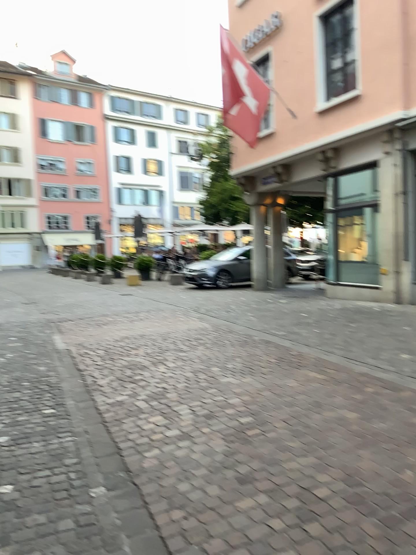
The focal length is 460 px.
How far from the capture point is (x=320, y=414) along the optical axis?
3482mm

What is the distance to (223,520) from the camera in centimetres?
222

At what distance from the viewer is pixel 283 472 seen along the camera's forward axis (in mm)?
2621

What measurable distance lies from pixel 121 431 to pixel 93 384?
4.57 ft

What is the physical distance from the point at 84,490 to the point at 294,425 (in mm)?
1497

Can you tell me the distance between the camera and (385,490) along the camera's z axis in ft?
7.80

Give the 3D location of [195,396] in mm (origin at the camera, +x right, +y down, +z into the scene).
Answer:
(-107, 1109, 4082)

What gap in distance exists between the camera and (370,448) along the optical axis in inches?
112

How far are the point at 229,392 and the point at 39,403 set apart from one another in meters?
1.74

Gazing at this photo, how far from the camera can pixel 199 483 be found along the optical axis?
8.48 ft

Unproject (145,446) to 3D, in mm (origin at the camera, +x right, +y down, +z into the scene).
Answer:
(-421, 1191, 3137)

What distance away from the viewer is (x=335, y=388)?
13.5ft

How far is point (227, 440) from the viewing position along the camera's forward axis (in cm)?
313

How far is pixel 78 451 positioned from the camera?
3.15m

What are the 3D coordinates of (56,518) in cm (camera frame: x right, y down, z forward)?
(-76, 124, 233)
